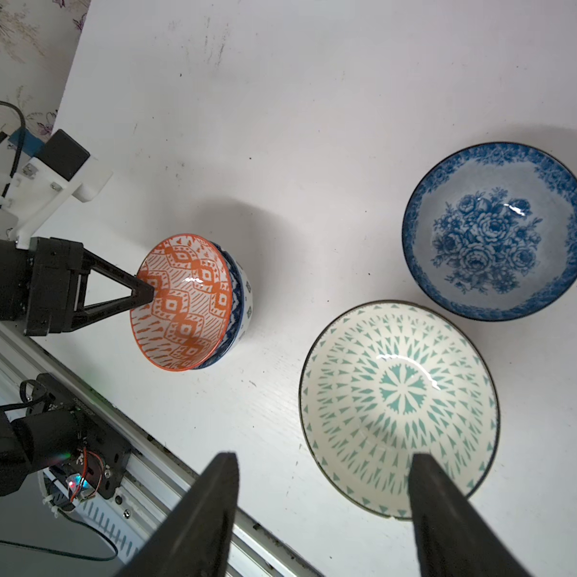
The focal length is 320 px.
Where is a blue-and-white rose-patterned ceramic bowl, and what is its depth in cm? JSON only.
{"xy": [498, 221], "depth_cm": 26.2}
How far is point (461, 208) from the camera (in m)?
0.27
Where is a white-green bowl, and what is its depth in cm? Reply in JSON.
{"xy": [398, 393], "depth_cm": 23.6}
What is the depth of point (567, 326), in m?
0.25
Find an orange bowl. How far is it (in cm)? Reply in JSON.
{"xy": [177, 325], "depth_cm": 33.6}
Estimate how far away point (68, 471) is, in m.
0.42
